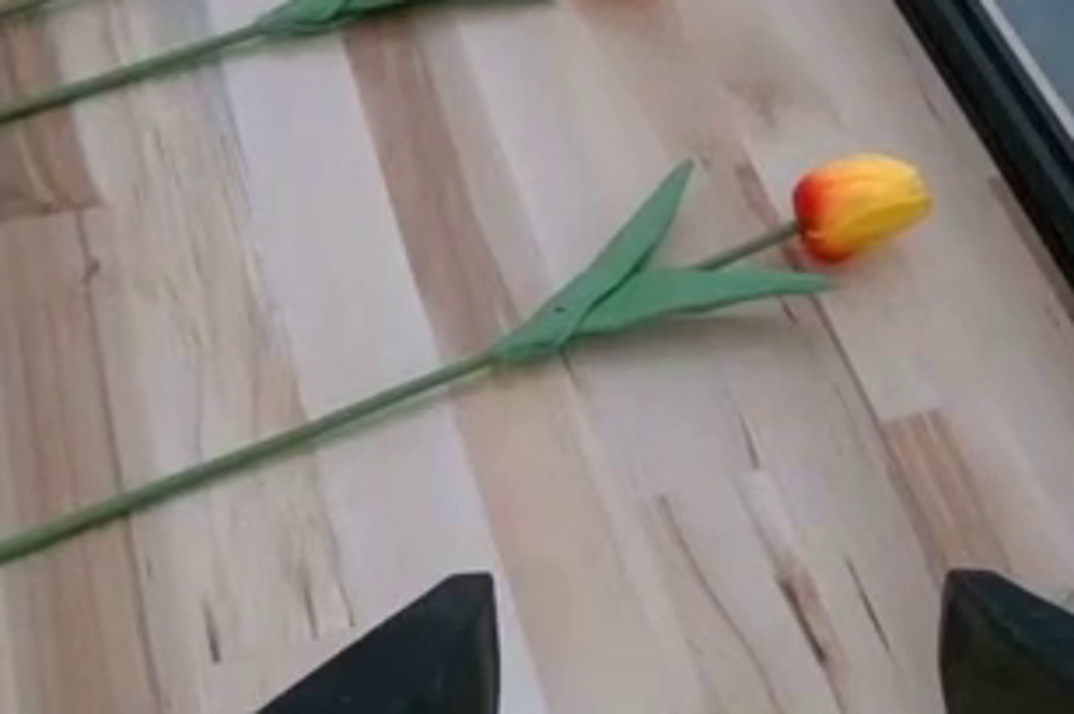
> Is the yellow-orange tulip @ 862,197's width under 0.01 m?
No
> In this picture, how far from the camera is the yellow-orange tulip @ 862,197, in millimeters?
Approx. 377 mm
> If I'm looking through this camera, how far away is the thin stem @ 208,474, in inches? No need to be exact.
Approx. 13 in
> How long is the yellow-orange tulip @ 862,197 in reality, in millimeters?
Approx. 44 mm
